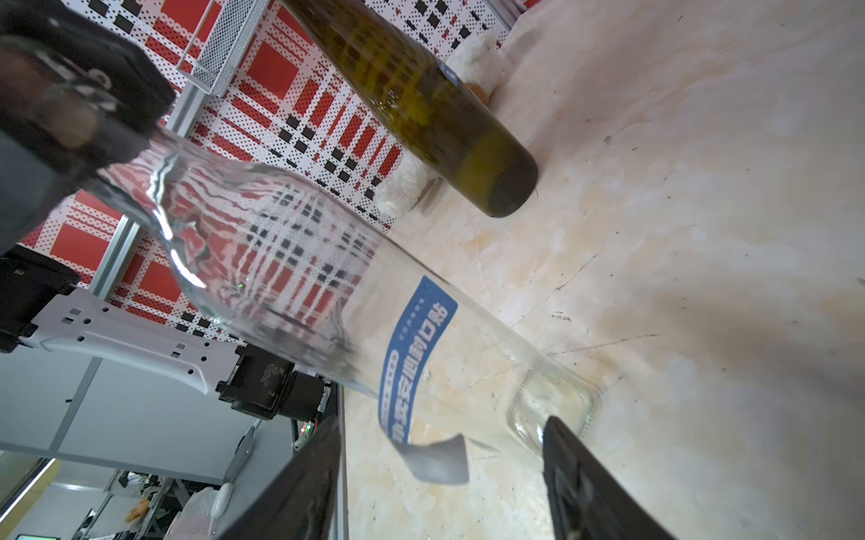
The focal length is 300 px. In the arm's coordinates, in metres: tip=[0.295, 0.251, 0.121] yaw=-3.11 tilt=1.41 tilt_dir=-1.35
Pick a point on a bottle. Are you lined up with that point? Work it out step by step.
Bottle: at (425, 105)
Spot straight below the gripper: (618, 510)
Offset right in the picture ≈ 0.013 m, after correcting for the viewing angle (in raw pixels, the point is left of the landing spot)
Offset up in the picture ≈ 0.242 m
Picture right, in the arm's axes = (cos(yaw), sin(yaw)) = (cos(-3.11), sin(-3.11)) = (-1.000, -0.032)
Picture up, in the arm's axes = (-sin(yaw), cos(yaw)) = (0.032, -1.000)
Move = offset right × picture right + offset up × picture up = 0.013 × (-1.000, -0.032) + 0.242 × (0.032, -1.000) = (-0.005, -0.242) m
New position = tip + move = (0.295, 0.251) + (-0.005, -0.242) = (0.290, 0.009) m
Length of the move = √((-0.005)² + (-0.242)²) = 0.242 m
Lined up (within 0.02 m)? 0.242 ≥ 0.02, so no
